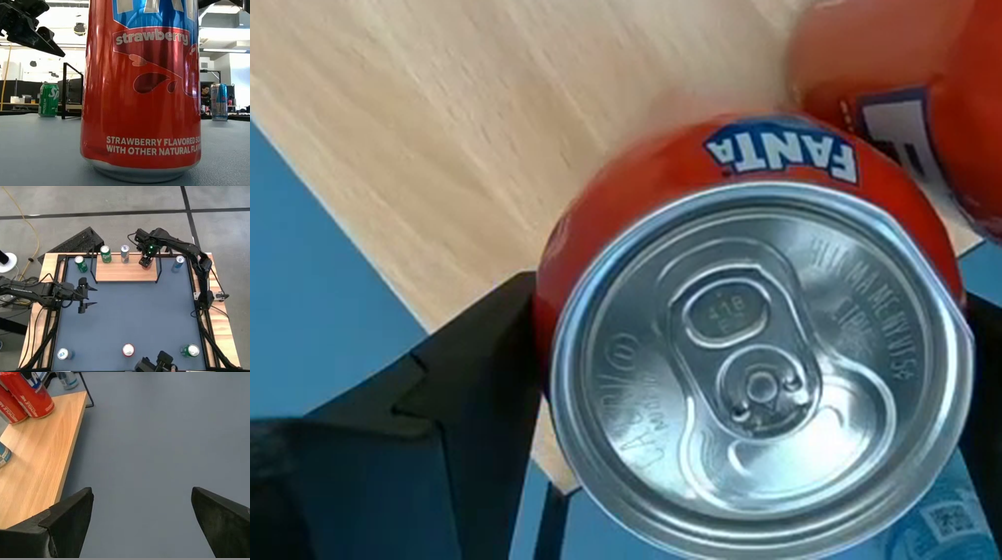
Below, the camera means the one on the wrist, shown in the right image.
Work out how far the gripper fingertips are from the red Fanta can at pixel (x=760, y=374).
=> about 2.8 centimeters
